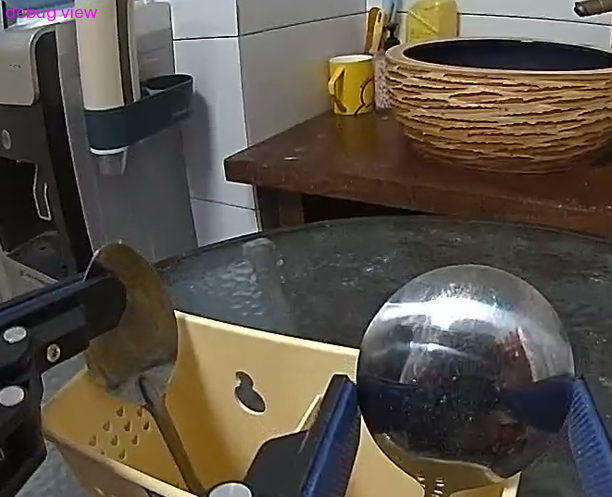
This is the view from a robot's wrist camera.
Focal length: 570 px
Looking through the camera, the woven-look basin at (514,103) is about 634 mm away.
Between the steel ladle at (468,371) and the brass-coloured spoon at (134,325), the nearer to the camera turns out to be the steel ladle.
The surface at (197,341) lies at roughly 209 mm from the camera.
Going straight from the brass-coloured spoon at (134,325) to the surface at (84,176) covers 746 mm.
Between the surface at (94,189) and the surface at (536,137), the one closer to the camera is the surface at (536,137).
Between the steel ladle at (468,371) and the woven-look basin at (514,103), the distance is 601 mm.
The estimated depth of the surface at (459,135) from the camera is 698 mm.
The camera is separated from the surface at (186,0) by 892 mm.
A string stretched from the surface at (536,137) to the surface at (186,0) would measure 617 mm.
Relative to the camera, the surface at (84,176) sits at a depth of 860 mm.
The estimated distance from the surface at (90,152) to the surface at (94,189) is 60 mm.
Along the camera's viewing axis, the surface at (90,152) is 856 mm out.
